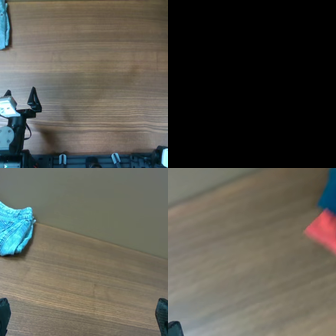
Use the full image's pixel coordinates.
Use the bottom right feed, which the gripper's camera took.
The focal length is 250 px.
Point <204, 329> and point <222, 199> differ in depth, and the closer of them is point <204, 329>.
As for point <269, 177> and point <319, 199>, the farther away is point <269, 177>.
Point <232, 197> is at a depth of 46.9 cm.
